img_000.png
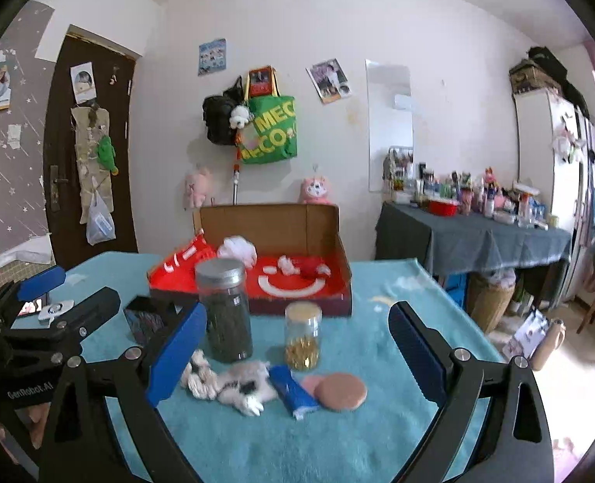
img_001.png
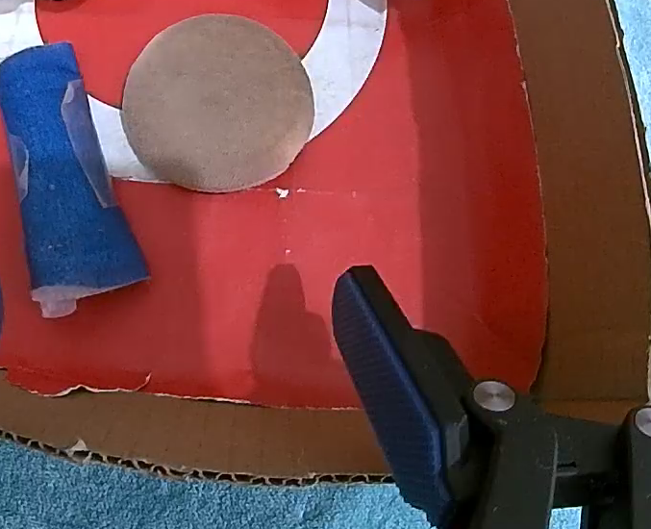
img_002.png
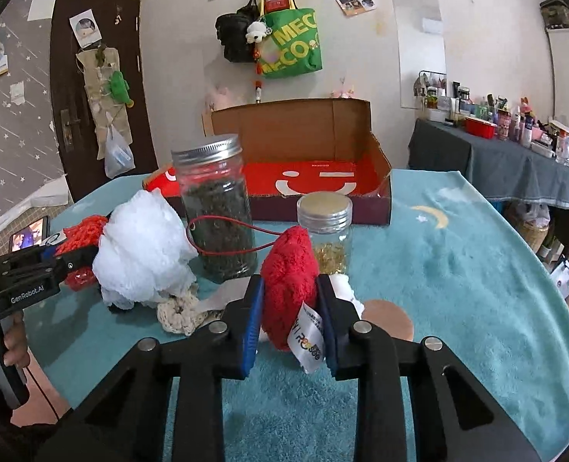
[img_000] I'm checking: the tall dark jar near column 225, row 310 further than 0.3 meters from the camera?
no

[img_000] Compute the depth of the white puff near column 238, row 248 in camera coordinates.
The white puff near column 238, row 248 appears at a camera distance of 0.525 meters.

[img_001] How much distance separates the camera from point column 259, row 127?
Seen from the camera, point column 259, row 127 lies at a depth of 0.156 meters.

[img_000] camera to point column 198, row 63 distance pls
The estimated depth of point column 198, row 63 from the camera is 1.221 meters.

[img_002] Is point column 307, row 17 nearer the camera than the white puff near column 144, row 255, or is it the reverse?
The nearer to the camera, of point column 307, row 17 and the white puff near column 144, row 255, is the white puff near column 144, row 255.

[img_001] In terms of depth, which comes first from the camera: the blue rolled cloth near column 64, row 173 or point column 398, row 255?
Of the blue rolled cloth near column 64, row 173 and point column 398, row 255, the shallower in depth is the blue rolled cloth near column 64, row 173.

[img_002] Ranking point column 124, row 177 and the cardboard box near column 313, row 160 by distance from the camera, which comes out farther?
Seen from the camera, of point column 124, row 177 and the cardboard box near column 313, row 160 the further one is point column 124, row 177.

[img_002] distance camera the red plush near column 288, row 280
The distance between the lens and the red plush near column 288, row 280 is 0.103 meters.

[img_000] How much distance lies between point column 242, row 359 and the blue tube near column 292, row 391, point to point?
The Euclidean distance from point column 242, row 359 to the blue tube near column 292, row 391 measures 0.089 meters.

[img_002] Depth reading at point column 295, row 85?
The distance from the camera to point column 295, row 85 is 1.175 meters.

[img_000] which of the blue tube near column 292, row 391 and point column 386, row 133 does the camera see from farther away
Of the blue tube near column 292, row 391 and point column 386, row 133, the more distant from the viewpoint is point column 386, row 133.

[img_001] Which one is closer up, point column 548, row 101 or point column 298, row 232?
Weighing point column 548, row 101 against point column 298, row 232 for camera distance, the nearer is point column 548, row 101.

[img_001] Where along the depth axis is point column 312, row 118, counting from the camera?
Along the camera's viewing axis, point column 312, row 118 is 0.160 meters out.

